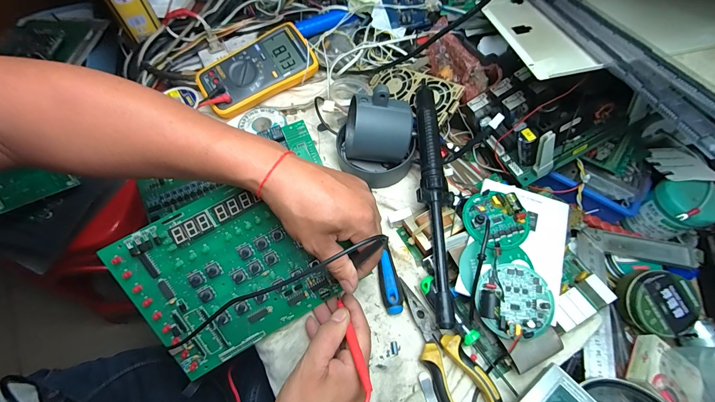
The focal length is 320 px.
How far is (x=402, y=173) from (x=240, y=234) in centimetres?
23.3

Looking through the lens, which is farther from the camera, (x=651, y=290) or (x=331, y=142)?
(x=331, y=142)

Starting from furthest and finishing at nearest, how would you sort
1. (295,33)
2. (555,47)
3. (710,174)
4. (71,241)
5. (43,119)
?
(71,241) > (295,33) > (710,174) > (555,47) > (43,119)

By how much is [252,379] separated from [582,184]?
0.478 m

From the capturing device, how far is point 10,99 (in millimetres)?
217

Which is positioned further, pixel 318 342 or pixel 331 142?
pixel 331 142

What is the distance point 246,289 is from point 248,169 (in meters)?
0.144

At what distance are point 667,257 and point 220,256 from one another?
491 mm

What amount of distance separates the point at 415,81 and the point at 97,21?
0.792 m

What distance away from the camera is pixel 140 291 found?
12.03 inches

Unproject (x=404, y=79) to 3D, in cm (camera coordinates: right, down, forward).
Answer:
(7.1, -18.4, 47.8)

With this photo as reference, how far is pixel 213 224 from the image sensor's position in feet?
1.019

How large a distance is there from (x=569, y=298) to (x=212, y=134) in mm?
374

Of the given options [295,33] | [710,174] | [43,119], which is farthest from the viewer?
[295,33]

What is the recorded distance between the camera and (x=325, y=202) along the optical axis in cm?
26.0

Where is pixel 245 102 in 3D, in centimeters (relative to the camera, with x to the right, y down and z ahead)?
(-17.2, -15.0, 48.3)

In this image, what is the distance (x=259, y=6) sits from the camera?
566mm

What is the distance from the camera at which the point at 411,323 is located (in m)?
0.350

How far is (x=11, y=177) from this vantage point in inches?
21.28

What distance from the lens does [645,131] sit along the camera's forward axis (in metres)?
0.397

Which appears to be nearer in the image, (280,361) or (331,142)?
(280,361)

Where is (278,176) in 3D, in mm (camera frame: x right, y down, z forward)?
(-64, -20, 257)

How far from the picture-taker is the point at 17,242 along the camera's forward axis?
0.570m
